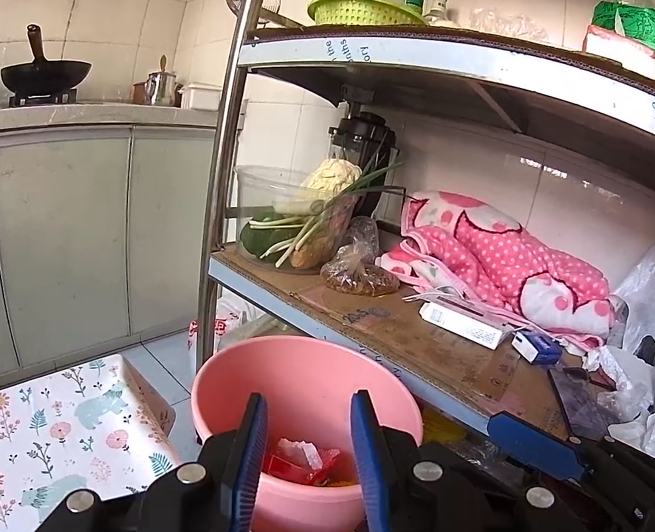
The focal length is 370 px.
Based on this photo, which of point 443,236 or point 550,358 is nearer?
point 550,358

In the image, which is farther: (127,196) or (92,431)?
(127,196)

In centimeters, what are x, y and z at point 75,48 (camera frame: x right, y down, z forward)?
(-94.1, -88.0, 101.5)

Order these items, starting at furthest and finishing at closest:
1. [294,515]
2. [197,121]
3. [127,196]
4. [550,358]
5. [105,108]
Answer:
[197,121]
[127,196]
[105,108]
[550,358]
[294,515]

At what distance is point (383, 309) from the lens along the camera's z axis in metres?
0.546

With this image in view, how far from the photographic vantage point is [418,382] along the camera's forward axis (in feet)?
1.410

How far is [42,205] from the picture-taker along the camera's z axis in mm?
737

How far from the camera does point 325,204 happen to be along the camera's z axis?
584 millimetres

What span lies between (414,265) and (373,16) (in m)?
0.425

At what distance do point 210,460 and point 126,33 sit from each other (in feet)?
5.495

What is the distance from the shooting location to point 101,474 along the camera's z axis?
0.231 meters

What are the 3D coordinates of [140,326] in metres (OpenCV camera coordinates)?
(-0.612, 0.186, 1.107)

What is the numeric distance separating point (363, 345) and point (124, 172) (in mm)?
822

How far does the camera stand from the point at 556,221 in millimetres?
633

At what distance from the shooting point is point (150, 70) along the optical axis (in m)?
1.314

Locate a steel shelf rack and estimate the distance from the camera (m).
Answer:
[375, 326], 0.493 m

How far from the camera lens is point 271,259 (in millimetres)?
614

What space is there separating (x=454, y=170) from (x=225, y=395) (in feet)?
2.103
